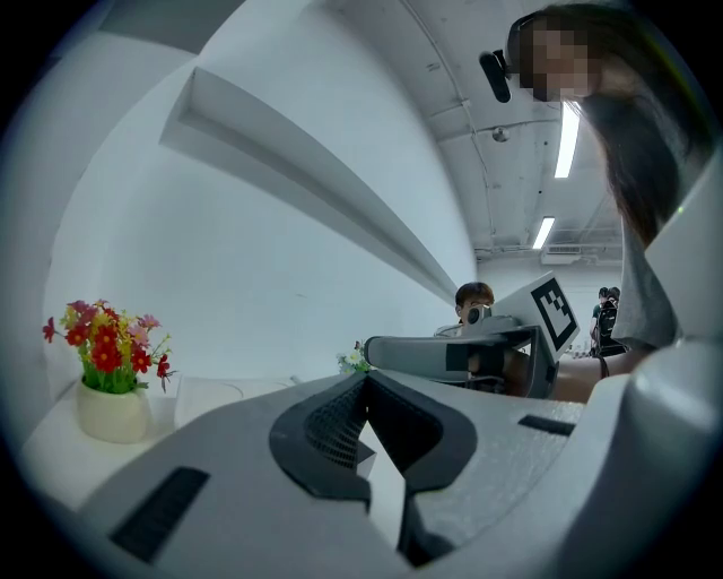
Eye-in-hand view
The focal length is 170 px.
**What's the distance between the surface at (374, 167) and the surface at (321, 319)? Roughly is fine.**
647 mm.

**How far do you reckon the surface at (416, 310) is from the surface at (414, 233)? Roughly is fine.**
632 mm.

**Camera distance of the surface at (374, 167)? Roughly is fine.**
618 mm.

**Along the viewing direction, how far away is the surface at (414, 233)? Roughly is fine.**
889 mm.

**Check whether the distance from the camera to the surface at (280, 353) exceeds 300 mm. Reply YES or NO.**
YES.

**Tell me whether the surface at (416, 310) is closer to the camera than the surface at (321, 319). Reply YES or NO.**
NO.

